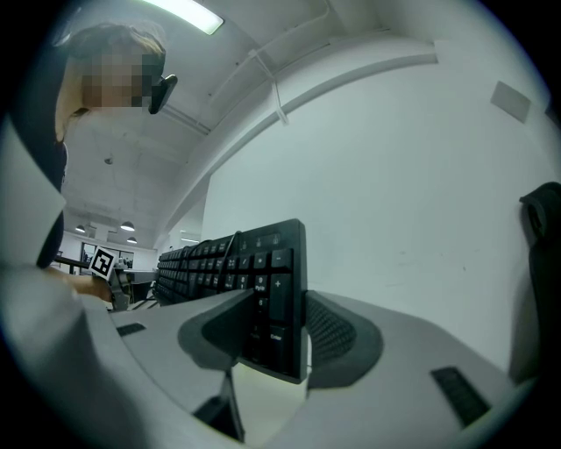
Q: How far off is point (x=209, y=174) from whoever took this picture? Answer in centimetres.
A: 136.5 cm.
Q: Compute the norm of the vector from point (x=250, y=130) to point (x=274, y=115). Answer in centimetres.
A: 23.9 cm.
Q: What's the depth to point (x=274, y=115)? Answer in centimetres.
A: 82.7 cm.
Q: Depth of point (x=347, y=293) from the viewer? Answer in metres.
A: 0.377 m.
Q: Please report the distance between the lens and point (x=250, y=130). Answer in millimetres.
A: 938 mm.
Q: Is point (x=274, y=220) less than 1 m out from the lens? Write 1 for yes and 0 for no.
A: 1
